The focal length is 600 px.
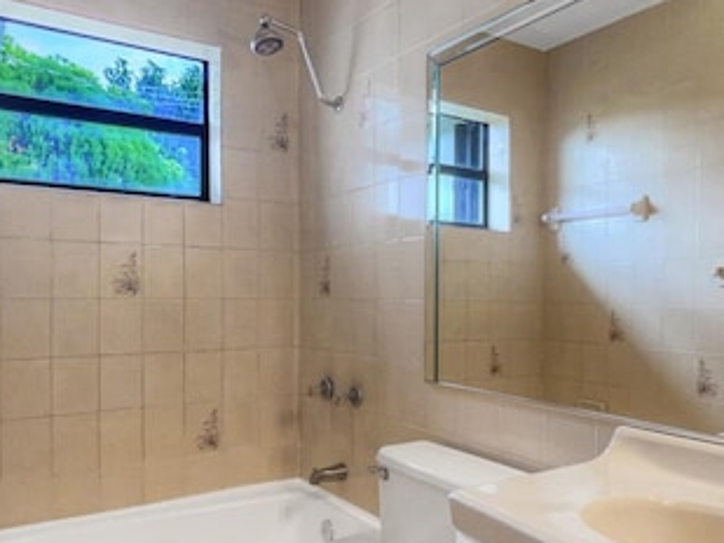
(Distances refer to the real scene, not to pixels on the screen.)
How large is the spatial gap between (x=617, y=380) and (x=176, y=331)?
1580mm

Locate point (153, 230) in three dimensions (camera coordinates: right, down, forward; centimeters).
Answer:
(-75, -13, 224)

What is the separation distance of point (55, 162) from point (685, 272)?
2.00 metres

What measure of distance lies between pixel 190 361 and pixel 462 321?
110 cm

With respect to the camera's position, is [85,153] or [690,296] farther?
[85,153]

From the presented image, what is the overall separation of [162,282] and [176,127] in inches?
23.7

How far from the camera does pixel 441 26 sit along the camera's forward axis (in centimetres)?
184

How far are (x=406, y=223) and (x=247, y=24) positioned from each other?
3.70 feet

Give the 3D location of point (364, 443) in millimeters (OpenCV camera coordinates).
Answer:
(13, 623, 2093)

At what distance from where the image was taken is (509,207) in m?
1.68

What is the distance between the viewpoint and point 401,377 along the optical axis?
1.93 meters

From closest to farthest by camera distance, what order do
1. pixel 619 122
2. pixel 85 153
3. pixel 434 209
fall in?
pixel 619 122
pixel 434 209
pixel 85 153

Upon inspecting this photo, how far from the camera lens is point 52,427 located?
6.70 feet

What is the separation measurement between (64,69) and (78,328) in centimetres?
91

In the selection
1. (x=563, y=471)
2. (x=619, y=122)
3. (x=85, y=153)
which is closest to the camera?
(x=563, y=471)

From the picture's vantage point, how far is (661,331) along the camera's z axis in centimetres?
125

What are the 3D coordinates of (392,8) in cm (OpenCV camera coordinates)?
(11, -84, 205)

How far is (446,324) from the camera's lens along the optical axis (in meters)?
1.79

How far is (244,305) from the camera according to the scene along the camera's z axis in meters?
2.41

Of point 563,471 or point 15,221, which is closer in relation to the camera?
point 563,471

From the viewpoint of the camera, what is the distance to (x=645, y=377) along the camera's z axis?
1.26 meters

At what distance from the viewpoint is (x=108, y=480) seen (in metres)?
2.11

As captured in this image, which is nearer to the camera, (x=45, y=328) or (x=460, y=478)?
(x=460, y=478)
